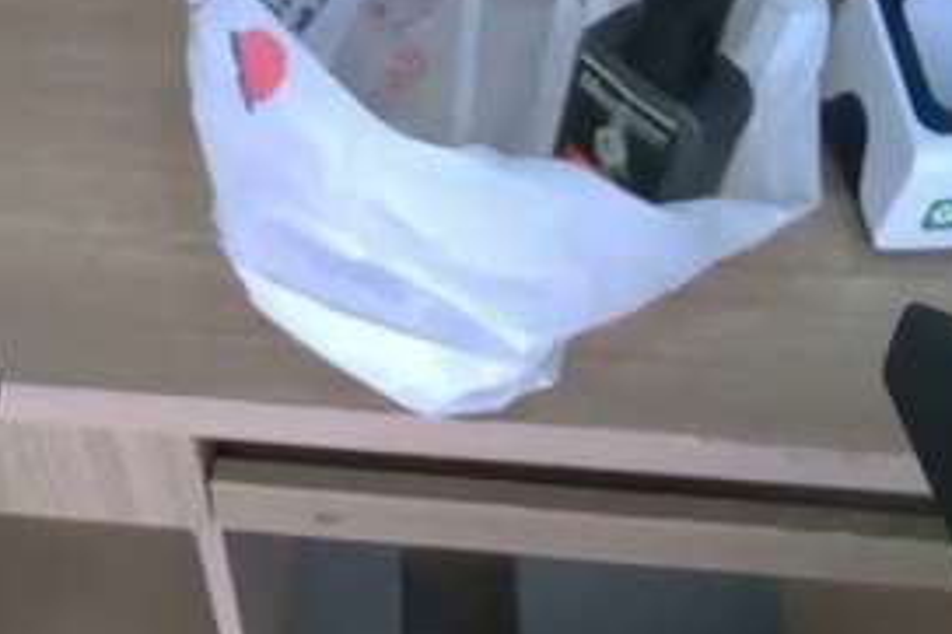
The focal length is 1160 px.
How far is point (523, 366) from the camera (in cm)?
43.0
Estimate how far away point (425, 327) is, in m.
0.42
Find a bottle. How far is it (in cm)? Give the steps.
Location: (659, 103)
Endpoints: (583, 52), (752, 97)
Size in pixels = √((752 − 583)² + (97 − 52)²) = 175 px
True size ≈ 6.2 cm
Distance from the camera = focal length × true size ÷ size in pixels = 1160 × 6.2 ÷ 175 = 41.1 cm
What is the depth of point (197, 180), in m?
0.51
